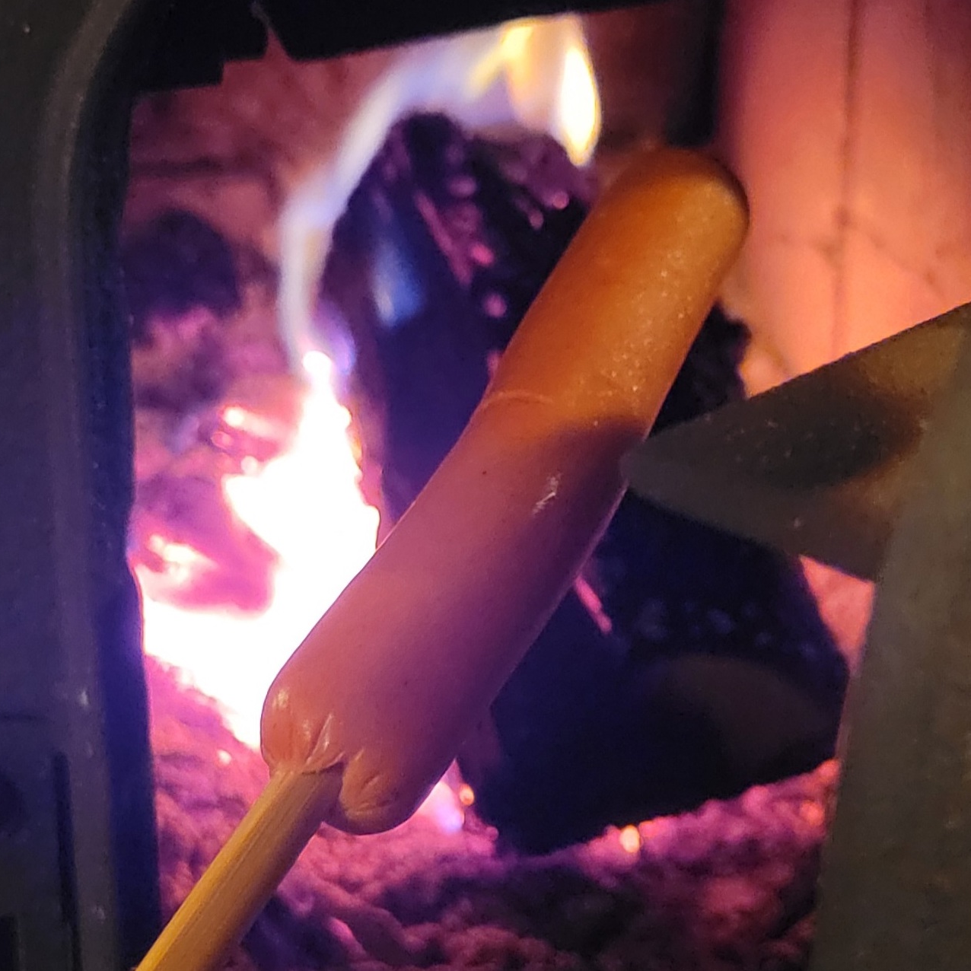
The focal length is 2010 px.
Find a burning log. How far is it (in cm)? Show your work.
Position in the image: (655, 581)
Edge pixels: (397, 132), (707, 799)
Size in the image = sqrt((707 - 397)^2 + (799 - 132)^2) = 736 px
Actual size: about 18.0 cm
Distance = focal length * actual size / size in the image = 2010 * 18.0 / 736 = 49.2 cm
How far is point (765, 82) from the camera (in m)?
0.522
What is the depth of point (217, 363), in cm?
51.5
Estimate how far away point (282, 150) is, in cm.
50.0
